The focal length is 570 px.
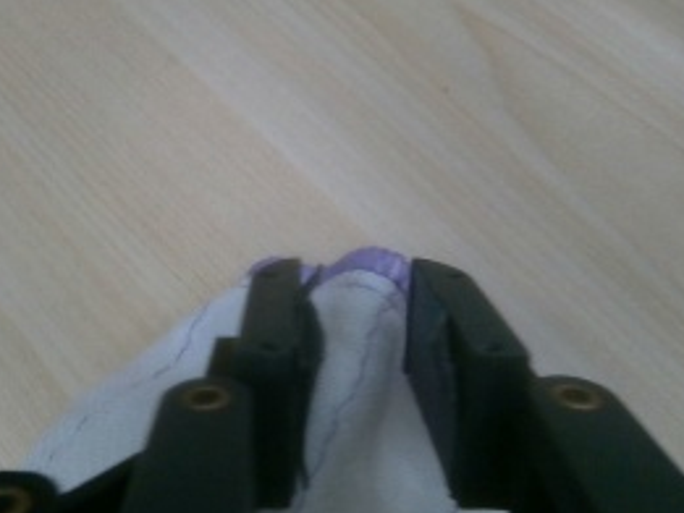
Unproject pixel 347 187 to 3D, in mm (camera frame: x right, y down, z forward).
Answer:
(1, -18, 151)

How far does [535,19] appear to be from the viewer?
0.552 ft

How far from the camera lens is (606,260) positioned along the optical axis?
0.478 feet

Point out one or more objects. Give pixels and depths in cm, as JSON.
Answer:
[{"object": "white cloth", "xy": [365, 477], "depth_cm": 10.2}]

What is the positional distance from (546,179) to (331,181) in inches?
2.20

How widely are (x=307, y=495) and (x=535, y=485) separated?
0.045m

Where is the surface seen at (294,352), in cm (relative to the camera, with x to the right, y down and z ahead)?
(-0.6, 1.3, 7.6)

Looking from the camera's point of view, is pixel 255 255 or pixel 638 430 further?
pixel 255 255

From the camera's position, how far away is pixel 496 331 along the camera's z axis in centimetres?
7.9

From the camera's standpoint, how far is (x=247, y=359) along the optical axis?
0.240 ft

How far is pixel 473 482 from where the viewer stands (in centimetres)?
7.6

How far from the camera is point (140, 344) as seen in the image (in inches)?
5.39

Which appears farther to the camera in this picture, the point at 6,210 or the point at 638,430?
the point at 6,210

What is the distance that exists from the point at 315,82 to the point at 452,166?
4.5 cm

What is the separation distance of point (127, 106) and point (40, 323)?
64 mm

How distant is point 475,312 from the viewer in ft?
0.275

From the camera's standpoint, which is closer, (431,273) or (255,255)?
(431,273)

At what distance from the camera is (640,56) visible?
0.165 metres
